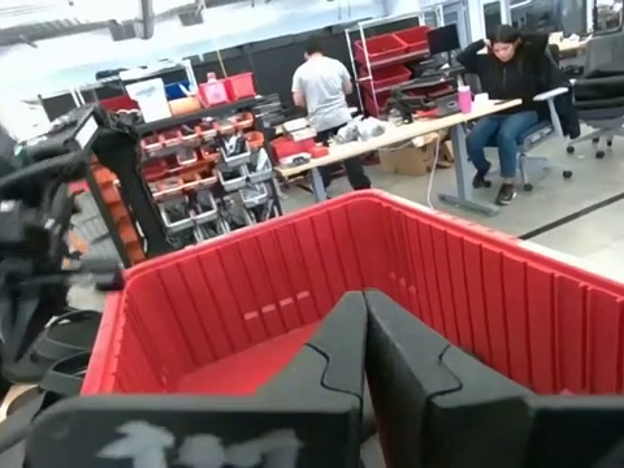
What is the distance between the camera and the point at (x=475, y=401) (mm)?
Somewhere near 54 mm.

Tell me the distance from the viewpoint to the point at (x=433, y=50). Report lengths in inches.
It's roughly 188.0 in from the lens.

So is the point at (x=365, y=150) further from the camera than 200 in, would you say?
No

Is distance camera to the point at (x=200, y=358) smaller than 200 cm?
Yes

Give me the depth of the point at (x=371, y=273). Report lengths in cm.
I'd say 69.4 cm.

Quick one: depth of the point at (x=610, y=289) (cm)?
Around 30.2 cm.

